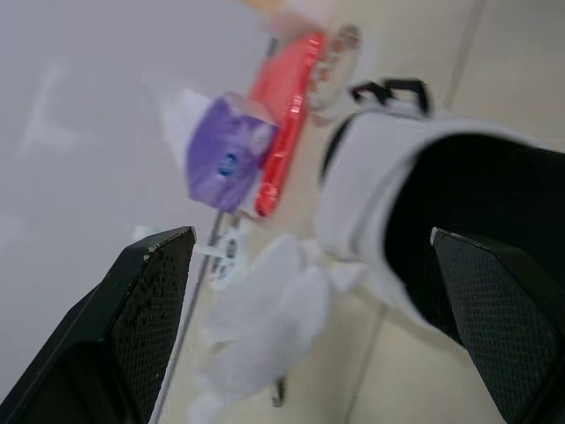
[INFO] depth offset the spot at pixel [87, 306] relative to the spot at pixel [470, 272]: -24 millimeters
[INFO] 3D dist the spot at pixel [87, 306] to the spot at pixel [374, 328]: 195 millimeters
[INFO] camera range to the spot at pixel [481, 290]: 79 millimeters
